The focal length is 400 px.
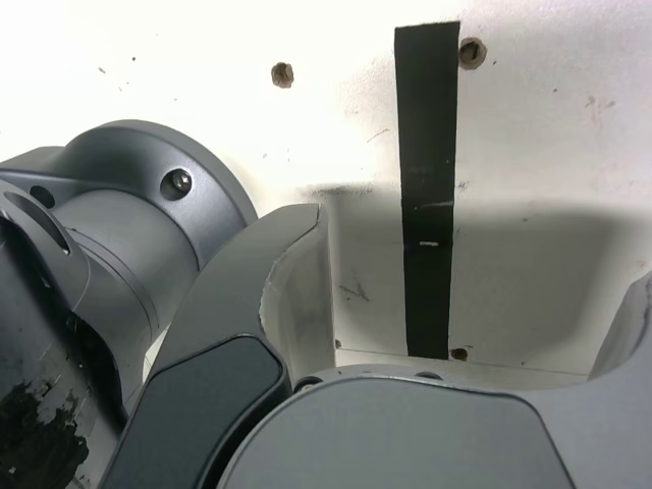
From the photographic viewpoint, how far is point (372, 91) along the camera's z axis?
13.8 cm

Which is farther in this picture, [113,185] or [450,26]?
[113,185]

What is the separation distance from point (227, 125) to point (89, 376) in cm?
10.2

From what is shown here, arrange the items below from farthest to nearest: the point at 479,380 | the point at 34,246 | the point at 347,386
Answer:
the point at 479,380 → the point at 34,246 → the point at 347,386

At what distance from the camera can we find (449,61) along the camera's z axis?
12.7 centimetres

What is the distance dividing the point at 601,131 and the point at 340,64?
88 millimetres

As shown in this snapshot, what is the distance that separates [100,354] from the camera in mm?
125

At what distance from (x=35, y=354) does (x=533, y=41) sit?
0.17 metres

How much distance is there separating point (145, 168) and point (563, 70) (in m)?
0.15

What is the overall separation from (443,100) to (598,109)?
1.87 inches

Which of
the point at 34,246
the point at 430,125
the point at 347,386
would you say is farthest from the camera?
the point at 430,125

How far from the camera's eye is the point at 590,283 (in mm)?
157

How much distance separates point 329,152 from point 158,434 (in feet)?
0.38

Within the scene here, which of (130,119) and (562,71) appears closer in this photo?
(562,71)

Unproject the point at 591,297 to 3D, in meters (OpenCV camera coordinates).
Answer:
(0.109, 0.022, 0.160)

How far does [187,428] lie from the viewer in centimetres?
6.2

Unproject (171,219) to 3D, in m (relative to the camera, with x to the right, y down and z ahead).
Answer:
(-0.063, -0.011, 0.164)

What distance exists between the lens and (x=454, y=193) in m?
0.15

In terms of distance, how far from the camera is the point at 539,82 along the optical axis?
12.4 centimetres

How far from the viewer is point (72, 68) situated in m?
0.16

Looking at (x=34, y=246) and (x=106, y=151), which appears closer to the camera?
(x=34, y=246)

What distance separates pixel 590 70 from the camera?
0.12 metres

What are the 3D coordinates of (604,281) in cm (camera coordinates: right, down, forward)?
(11.1, 1.4, 15.5)
